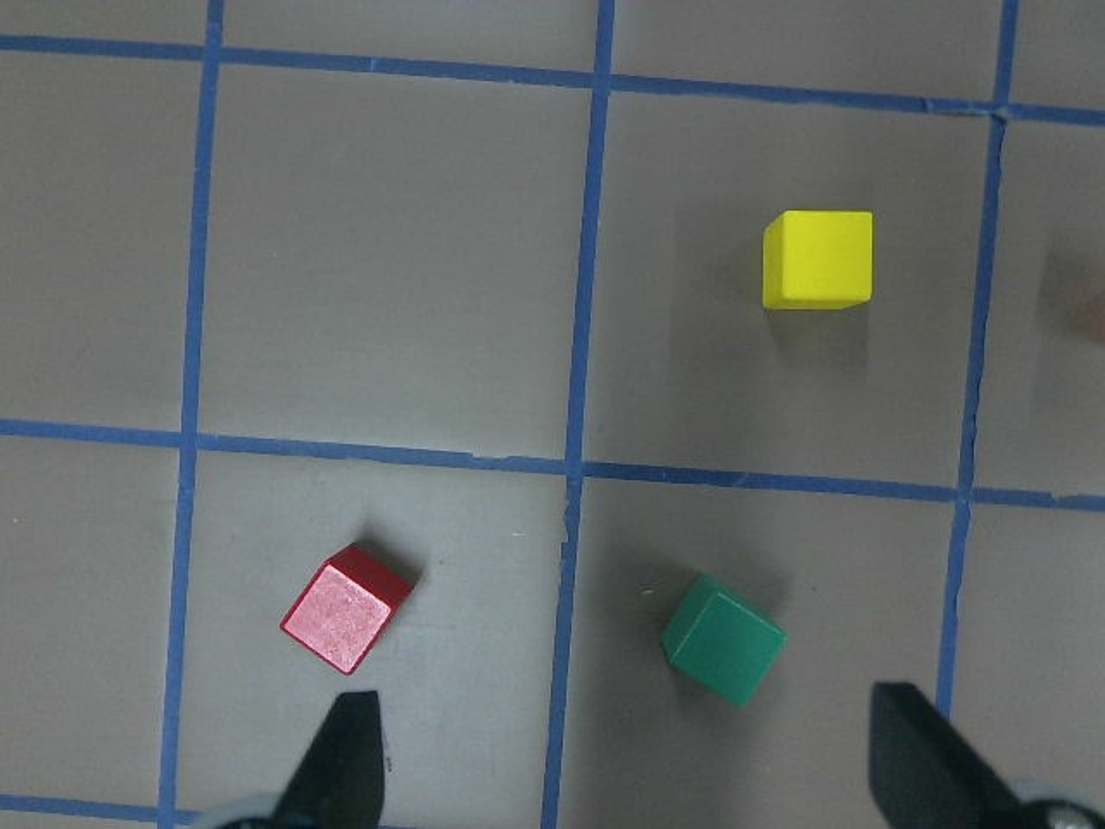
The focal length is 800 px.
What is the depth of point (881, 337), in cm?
49.2
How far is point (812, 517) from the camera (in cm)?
49.5
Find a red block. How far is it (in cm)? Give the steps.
Pixel: (351, 600)
Opposite edges: (314, 651), (379, 561)
Size in the image = √((379 − 314)² + (651 − 561)²) = 111 px
Actual size ≈ 6.5 cm
Depth = focal length × actual size / size in the image = 800 × 6.5 / 111 = 46.8 cm
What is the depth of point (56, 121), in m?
0.49
